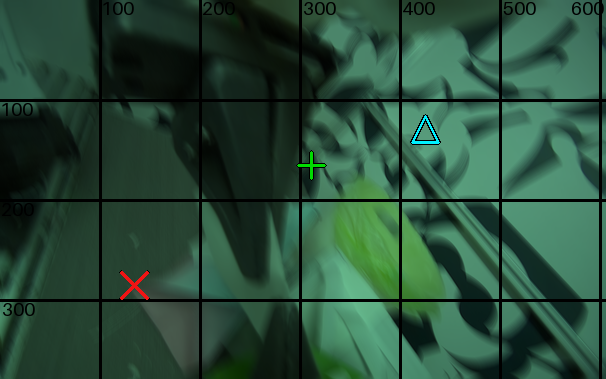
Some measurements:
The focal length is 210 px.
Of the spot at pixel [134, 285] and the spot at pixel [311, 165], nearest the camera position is the spot at pixel [134, 285].
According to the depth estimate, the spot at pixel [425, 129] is 64.2 cm from the camera.
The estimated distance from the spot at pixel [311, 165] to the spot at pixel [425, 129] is 45.1 cm.
